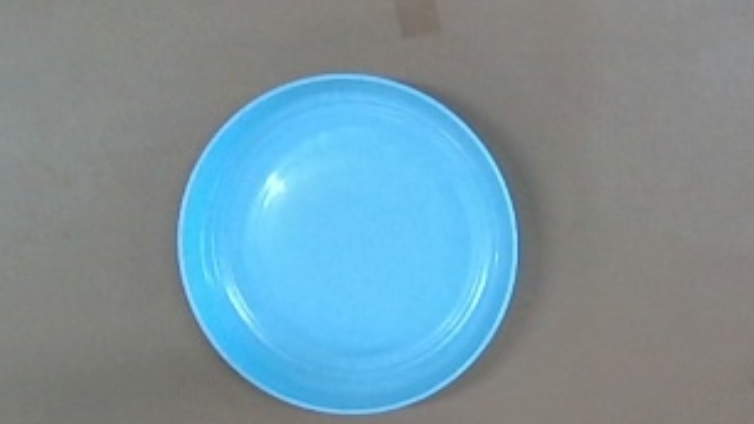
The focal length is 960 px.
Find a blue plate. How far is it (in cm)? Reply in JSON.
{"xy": [348, 218], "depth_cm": 57.0}
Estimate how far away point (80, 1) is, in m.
0.563
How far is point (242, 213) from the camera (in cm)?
56.7
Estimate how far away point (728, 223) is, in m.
0.574
